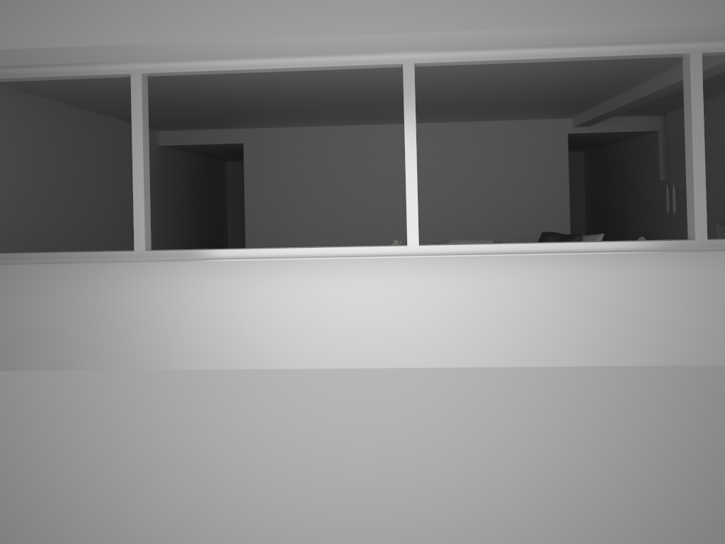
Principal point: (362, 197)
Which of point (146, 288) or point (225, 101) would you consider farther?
point (225, 101)

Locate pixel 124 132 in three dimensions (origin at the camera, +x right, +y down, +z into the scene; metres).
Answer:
(-3.42, -0.94, 8.98)

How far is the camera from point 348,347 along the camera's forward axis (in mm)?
4674

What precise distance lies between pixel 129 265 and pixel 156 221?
18.0ft

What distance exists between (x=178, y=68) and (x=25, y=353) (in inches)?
99.1

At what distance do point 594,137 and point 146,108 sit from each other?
8271 mm

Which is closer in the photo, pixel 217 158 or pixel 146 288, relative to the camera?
pixel 146 288

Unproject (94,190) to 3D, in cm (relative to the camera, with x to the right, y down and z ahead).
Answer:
(-346, -9, 804)

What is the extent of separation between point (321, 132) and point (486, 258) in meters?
5.90

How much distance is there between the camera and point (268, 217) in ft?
33.3

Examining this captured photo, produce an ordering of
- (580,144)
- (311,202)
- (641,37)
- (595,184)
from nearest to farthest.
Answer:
(641,37) < (311,202) < (580,144) < (595,184)

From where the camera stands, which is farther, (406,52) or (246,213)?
(246,213)

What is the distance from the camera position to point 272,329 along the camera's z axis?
15.5 ft

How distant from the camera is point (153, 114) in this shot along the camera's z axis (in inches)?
330

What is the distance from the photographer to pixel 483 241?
847cm

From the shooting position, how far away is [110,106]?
25.2ft

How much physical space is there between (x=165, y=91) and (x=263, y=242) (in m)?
3.89

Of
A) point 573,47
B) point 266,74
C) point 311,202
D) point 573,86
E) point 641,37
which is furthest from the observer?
point 311,202

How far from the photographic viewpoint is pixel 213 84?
6455 mm

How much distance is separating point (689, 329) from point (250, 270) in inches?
128

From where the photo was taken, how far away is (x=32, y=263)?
172 inches

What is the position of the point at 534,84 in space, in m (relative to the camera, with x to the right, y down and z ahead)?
(1.90, -1.24, 6.88)

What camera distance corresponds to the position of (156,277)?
477 cm
